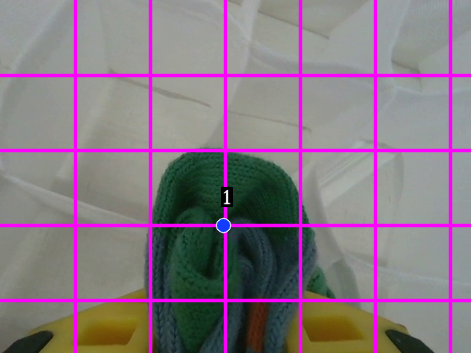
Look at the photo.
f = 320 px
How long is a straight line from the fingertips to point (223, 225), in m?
0.031
